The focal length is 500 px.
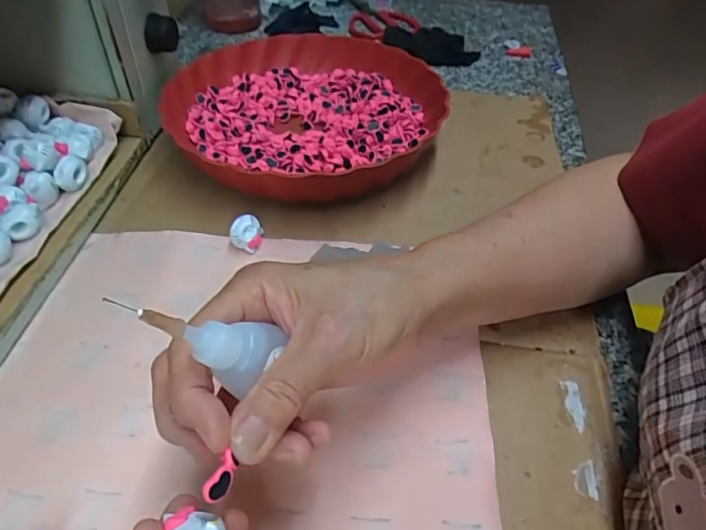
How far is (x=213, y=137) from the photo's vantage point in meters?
0.454

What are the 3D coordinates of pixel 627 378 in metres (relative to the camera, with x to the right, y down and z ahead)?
(0.172, 0.071, 0.315)

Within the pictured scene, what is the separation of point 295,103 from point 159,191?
0.166 metres

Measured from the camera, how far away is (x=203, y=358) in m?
0.183

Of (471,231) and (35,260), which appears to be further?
(35,260)

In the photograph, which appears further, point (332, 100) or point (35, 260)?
point (332, 100)

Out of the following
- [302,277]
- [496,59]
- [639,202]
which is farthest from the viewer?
[496,59]

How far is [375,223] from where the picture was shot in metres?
0.402

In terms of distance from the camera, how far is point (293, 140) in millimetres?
461

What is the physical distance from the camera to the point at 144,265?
0.359 meters

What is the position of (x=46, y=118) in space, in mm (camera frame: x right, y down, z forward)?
(-243, -116, 397)

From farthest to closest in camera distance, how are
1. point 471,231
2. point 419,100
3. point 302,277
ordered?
1. point 419,100
2. point 471,231
3. point 302,277

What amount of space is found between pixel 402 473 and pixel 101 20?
36.9cm

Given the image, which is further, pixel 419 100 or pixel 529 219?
pixel 419 100

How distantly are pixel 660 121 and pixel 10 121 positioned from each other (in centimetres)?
45.3

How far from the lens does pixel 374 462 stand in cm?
26.5

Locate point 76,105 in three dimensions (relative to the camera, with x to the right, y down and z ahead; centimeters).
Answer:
(-22.5, -13.0, 40.8)

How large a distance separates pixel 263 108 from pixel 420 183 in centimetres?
18.2

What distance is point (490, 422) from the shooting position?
0.925 ft

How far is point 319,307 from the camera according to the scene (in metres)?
0.209

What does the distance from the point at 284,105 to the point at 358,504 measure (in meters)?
0.382

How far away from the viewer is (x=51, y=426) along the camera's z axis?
276 millimetres
